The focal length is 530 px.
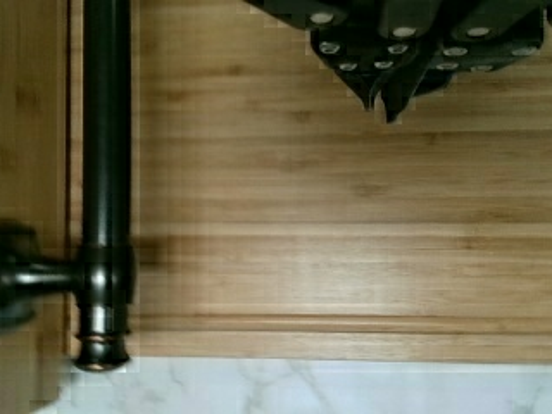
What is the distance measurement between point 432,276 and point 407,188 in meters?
0.052

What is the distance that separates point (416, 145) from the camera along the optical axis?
1.003 feet

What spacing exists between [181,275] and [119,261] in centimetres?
7.4

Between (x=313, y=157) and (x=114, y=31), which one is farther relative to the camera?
(x=313, y=157)

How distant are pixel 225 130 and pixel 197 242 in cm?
6.9

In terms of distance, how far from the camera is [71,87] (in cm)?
32.8

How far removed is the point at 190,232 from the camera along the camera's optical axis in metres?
0.318

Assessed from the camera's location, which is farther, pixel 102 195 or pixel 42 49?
pixel 42 49

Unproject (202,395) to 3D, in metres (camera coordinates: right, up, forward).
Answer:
(-0.045, -0.116, 0.328)

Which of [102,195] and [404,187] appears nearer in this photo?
[102,195]

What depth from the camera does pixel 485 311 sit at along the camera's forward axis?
0.978 ft

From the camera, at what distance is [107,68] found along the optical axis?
0.253 m

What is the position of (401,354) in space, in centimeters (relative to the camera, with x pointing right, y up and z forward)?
(7.1, -8.3, 30.2)

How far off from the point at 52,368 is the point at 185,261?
0.093 meters

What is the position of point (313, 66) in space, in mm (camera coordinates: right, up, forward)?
(22, 83, 314)

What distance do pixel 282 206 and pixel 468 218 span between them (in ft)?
0.348

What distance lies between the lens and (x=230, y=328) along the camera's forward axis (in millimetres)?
313

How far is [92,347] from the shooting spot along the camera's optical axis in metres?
0.241

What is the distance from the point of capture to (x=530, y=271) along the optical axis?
29.6 centimetres

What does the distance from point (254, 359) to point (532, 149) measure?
20.3cm

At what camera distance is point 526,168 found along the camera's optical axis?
299 mm
